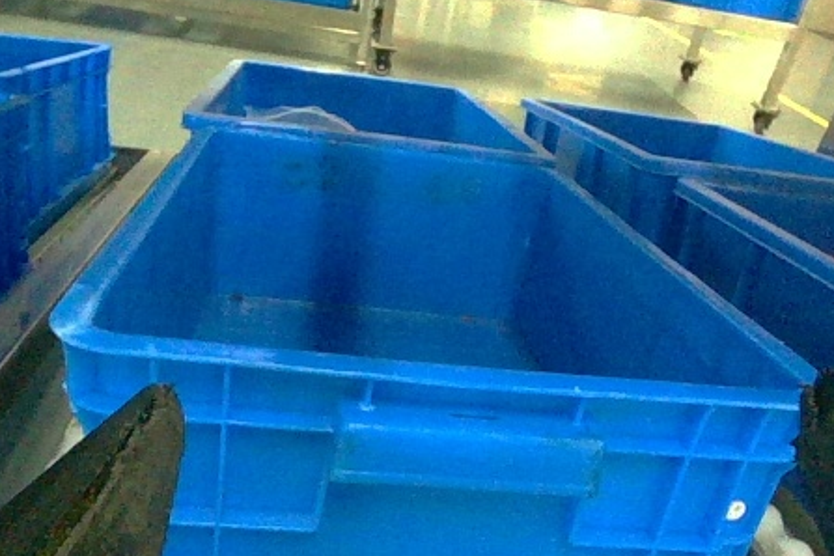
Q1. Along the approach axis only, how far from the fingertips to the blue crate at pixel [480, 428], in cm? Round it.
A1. 14cm more.

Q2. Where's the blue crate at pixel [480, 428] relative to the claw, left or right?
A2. Right, that's it.

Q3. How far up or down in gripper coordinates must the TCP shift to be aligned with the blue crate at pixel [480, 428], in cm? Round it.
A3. Move 11cm down.

